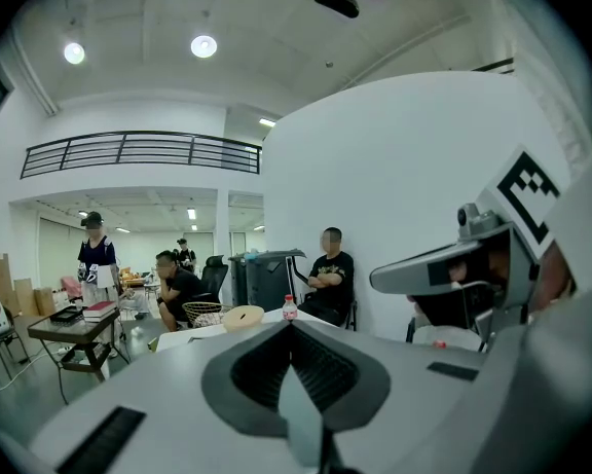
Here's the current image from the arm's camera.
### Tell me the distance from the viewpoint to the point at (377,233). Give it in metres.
about 1.286 metres

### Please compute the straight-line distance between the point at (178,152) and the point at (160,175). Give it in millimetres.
about 686 millimetres

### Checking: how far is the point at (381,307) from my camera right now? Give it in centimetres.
about 119.9 centimetres

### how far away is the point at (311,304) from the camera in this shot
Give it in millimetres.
about 1308 millimetres

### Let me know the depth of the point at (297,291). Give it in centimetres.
about 162.8 centimetres

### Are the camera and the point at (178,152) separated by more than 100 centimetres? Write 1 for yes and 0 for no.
1

